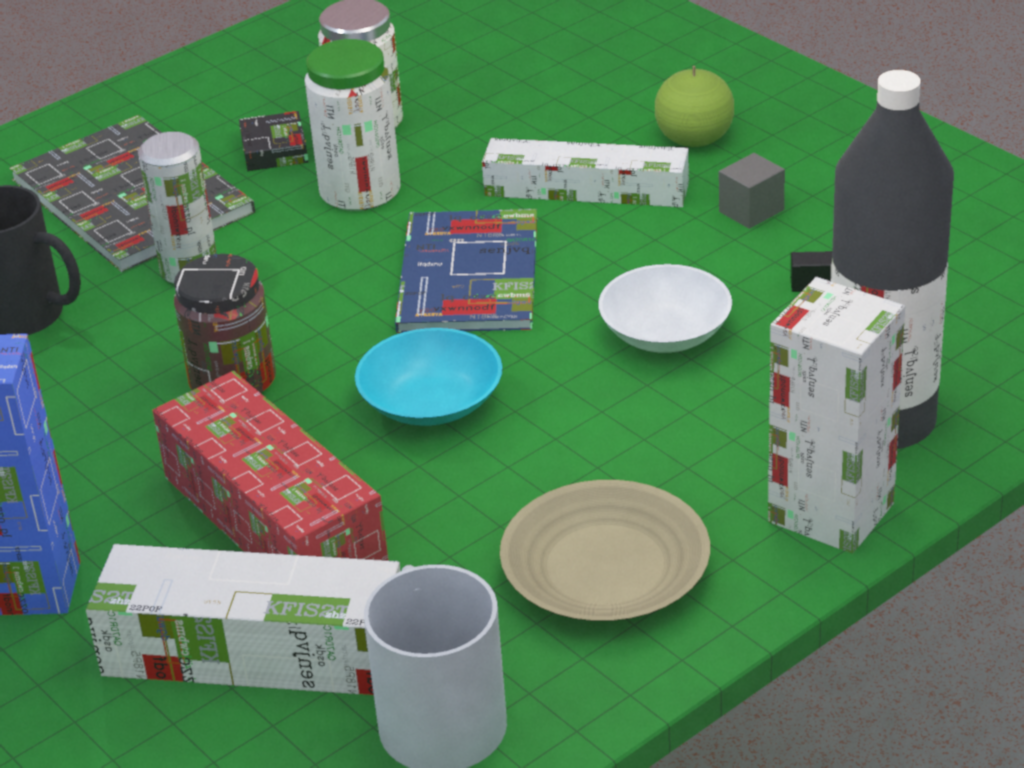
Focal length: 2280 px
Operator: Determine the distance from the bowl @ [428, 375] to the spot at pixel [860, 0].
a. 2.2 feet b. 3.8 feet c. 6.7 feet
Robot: c
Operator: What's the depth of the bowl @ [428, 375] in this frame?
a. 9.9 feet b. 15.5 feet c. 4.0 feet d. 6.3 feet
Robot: d
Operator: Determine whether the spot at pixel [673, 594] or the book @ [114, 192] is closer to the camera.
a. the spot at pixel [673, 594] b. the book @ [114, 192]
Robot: a
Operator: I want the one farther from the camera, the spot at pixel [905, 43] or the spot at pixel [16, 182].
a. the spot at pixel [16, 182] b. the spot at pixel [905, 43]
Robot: b
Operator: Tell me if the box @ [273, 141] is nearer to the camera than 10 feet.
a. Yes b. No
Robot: a
